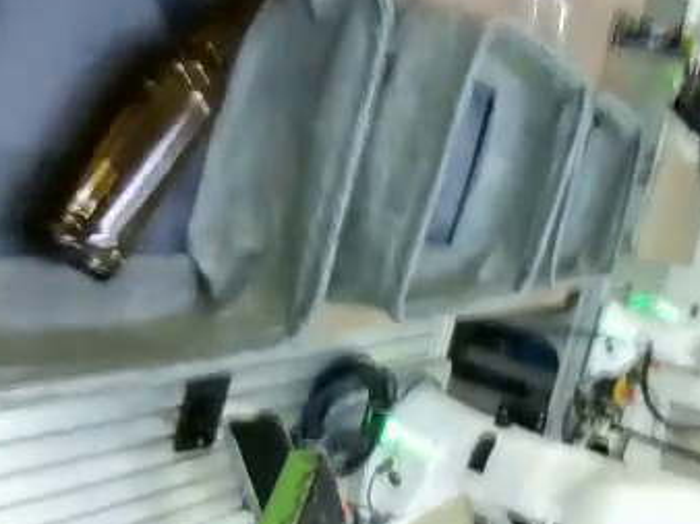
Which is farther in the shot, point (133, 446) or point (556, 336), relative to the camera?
point (556, 336)

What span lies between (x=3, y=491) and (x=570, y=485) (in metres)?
0.672

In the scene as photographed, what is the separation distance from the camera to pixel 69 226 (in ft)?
1.087

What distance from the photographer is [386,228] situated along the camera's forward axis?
479mm

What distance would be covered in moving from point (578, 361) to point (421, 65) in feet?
5.254

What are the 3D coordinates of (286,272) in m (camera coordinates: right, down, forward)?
(-0.038, 0.006, 0.452)

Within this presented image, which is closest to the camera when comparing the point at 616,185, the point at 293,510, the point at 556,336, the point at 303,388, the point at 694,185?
the point at 293,510

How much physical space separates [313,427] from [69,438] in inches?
13.35

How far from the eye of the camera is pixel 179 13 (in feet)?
1.258

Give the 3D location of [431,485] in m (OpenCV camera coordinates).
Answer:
(0.110, 0.309, 1.002)

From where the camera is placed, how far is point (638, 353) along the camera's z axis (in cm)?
206.7

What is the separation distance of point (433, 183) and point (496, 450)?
22.98 inches

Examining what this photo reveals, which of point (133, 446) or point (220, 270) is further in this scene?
point (133, 446)

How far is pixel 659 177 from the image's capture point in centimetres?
191.3

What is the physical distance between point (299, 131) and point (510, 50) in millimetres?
226

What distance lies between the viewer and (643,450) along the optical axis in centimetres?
271.0

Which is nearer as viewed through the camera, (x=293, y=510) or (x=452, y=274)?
(x=293, y=510)

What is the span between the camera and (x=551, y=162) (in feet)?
2.347

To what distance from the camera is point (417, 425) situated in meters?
0.993

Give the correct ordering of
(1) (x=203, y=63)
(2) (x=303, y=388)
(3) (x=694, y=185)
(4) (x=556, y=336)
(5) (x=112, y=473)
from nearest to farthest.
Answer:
(1) (x=203, y=63) < (5) (x=112, y=473) < (2) (x=303, y=388) < (4) (x=556, y=336) < (3) (x=694, y=185)

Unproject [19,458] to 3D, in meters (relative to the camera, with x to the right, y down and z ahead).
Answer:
(-0.267, 0.157, 0.552)

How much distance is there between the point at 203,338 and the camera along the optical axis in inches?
16.11

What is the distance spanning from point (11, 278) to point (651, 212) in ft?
6.198
